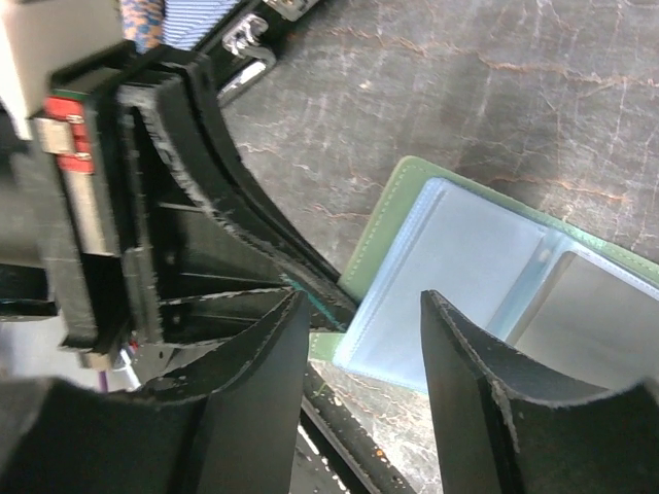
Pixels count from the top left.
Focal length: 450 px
Side offset from my fingertips to the grey credit card seen at (596, 329) (centimeters)? Just the number. Count right as positive.
9.6
I want to know how far the grey credit card seen at (596, 329) is from the camera. I need it in centimeters. Just the number.
18.4
